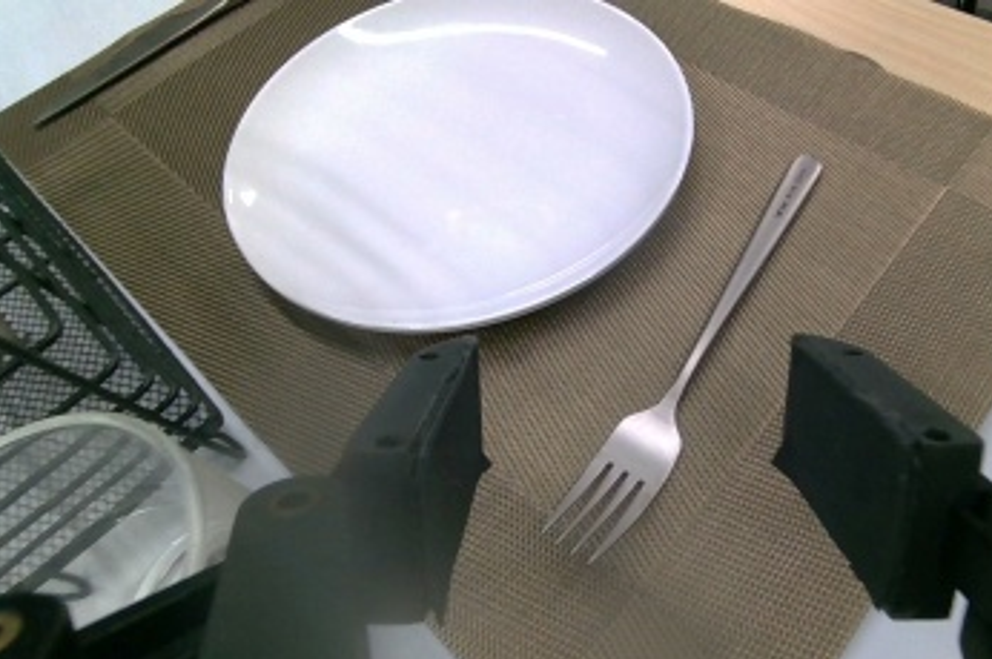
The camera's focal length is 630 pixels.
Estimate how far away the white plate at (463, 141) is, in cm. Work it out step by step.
Physical size ≈ 19.5 cm
Opposite edges: (225, 166), (683, 166)
Size in pixels = 683 - 225 = 458 px
Depth = focal length · physical size / size in pixels = 630 · 19.5 / 458 = 26.8 cm
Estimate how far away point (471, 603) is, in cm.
19.2
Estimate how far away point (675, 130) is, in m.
0.26
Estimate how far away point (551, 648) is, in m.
0.18
